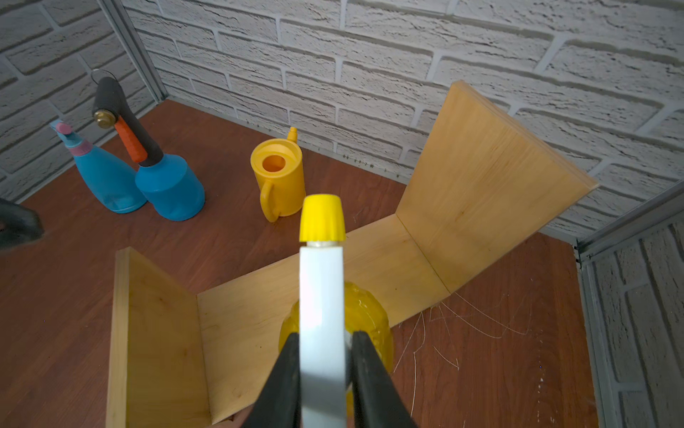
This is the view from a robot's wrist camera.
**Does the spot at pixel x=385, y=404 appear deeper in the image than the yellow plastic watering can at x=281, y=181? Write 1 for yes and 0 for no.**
0

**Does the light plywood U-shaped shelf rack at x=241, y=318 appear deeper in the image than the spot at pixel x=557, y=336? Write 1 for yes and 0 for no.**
0

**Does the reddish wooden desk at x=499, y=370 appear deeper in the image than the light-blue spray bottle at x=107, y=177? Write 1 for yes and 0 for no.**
0

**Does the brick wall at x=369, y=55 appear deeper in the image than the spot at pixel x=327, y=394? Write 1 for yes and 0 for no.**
1

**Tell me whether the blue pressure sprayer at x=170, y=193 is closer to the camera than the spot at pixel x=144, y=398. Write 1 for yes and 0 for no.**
0

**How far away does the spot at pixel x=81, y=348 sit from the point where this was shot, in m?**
0.376 meters

